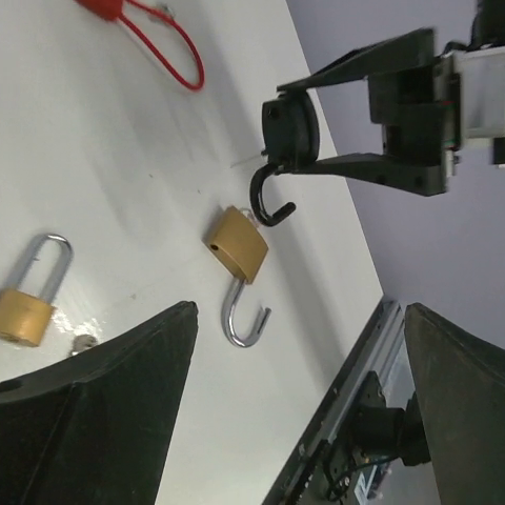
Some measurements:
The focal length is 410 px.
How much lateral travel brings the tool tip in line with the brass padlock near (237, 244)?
66 millimetres left
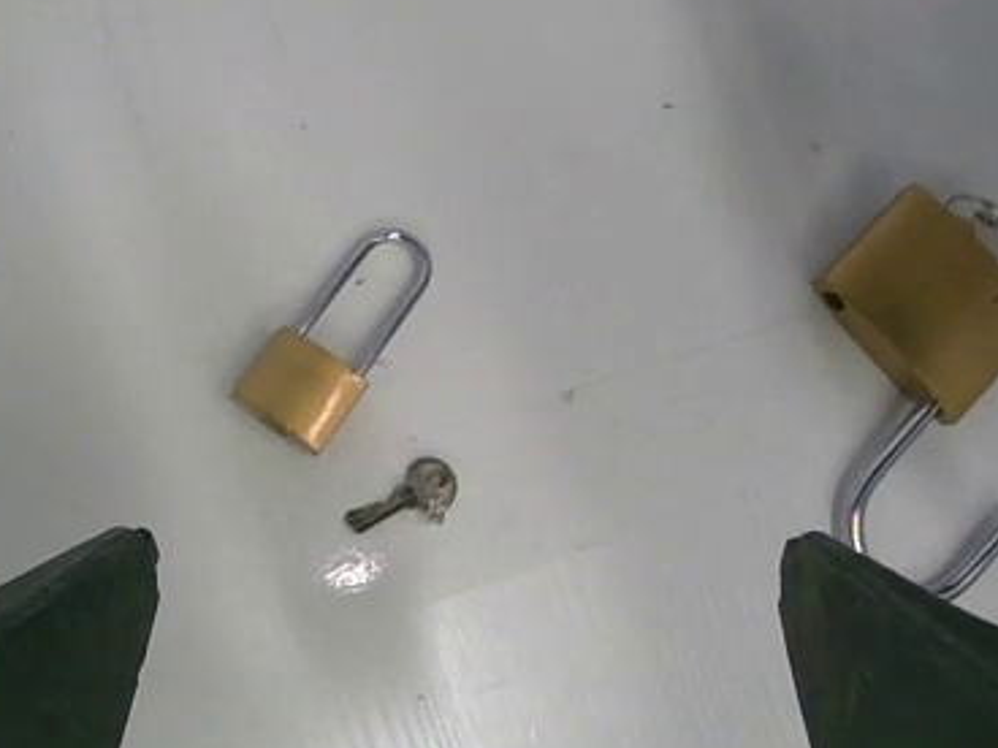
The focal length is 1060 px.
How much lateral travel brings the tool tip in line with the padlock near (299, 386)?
50 millimetres left
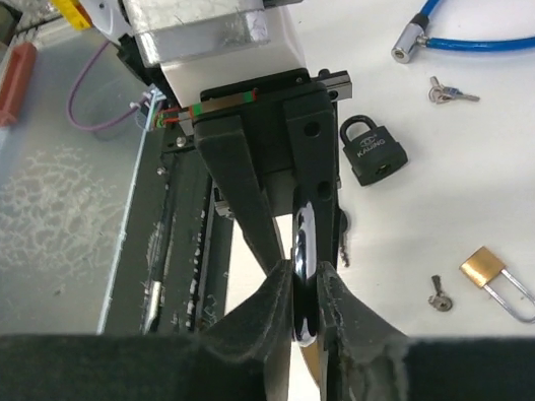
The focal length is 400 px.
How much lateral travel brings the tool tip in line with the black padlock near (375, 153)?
70 millimetres right
